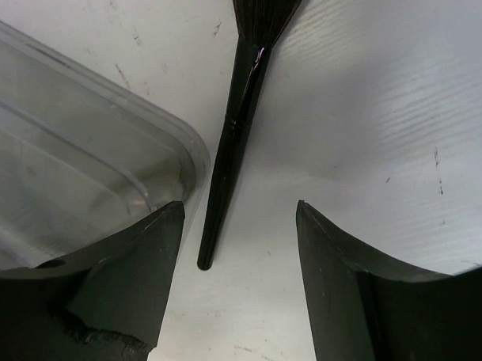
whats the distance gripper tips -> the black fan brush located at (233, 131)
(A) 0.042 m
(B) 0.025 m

A

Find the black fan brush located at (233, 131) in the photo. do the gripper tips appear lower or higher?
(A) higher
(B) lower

B

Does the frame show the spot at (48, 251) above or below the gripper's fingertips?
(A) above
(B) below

B

